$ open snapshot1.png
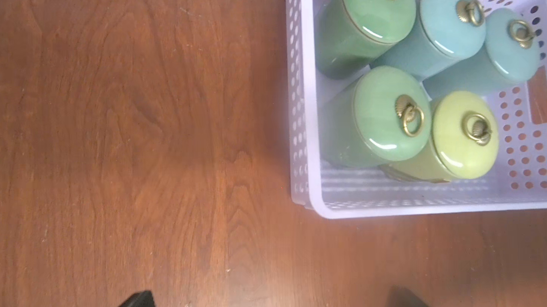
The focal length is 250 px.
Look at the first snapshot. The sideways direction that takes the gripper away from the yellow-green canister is left.
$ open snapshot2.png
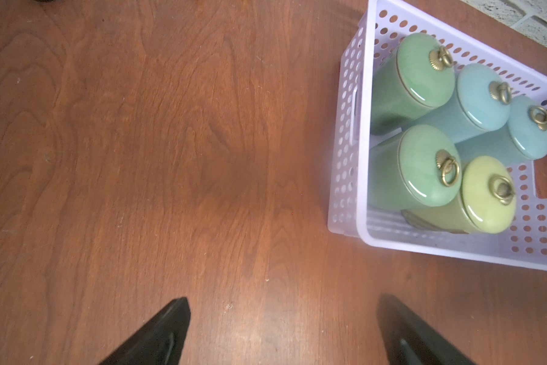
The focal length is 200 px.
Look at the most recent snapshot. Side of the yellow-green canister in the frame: right.
